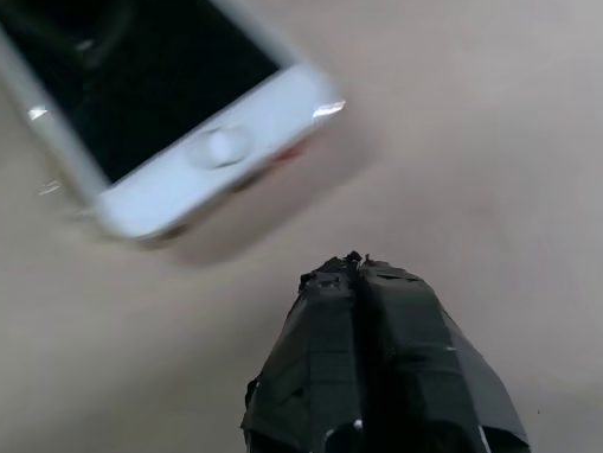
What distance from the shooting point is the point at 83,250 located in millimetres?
111

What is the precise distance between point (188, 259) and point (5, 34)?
0.259ft

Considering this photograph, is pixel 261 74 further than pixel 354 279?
Yes

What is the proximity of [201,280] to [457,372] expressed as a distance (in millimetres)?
65

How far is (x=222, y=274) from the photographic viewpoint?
0.109 meters

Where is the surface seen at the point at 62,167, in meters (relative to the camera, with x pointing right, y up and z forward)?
(-0.059, 0.014, 0.115)

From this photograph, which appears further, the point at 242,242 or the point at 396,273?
the point at 242,242

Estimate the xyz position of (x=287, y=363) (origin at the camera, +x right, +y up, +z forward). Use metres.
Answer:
(-0.002, -0.019, 0.063)

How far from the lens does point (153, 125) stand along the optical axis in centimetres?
11.4

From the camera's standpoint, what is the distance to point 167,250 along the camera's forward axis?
4.38 inches

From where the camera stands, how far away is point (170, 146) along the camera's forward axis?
11.1 cm

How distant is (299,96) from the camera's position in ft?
0.377

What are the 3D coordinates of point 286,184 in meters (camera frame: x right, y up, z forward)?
(-0.004, 0.010, 0.117)

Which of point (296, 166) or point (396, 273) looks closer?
point (396, 273)

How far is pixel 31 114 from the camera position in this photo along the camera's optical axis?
0.378 ft

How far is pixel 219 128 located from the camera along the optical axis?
11.2cm

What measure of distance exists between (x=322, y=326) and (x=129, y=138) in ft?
0.239

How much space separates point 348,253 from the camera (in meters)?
0.108

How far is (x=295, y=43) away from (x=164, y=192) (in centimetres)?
5.6

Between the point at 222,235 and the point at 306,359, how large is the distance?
58 mm
